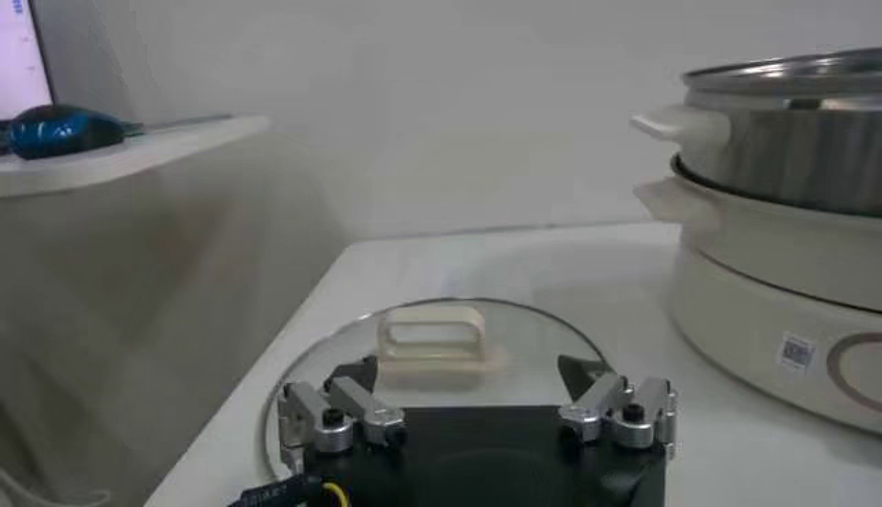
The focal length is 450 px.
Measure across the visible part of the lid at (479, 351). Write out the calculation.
True size ≈ 27.7 cm
Endpoints: (300, 355), (598, 350)
Size in pixels = sqrt((598 - 300)^2 + (355 - 350)^2) = 298 px
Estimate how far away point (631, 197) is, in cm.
67.0
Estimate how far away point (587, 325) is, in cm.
43.6
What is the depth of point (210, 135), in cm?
45.5
